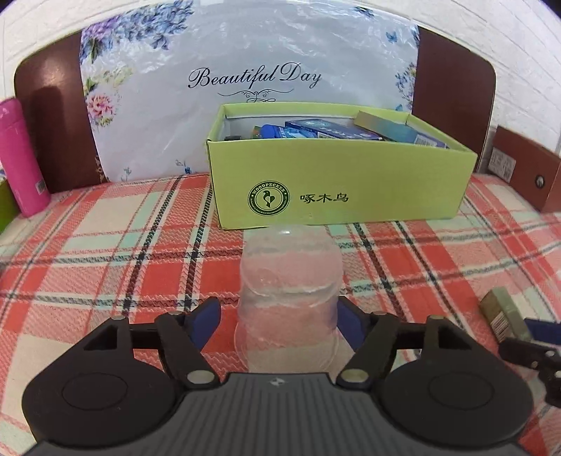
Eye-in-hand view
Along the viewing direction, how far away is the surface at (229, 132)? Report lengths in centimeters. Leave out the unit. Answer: 32.3
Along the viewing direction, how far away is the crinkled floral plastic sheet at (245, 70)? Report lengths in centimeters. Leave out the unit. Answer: 27.9
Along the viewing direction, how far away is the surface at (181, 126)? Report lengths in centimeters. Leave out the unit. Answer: 31.3
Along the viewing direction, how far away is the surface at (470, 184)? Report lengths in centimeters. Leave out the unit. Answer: 34.2
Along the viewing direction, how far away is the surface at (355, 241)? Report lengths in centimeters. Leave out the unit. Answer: 23.4
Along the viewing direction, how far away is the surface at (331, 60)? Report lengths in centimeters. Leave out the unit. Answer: 28.1
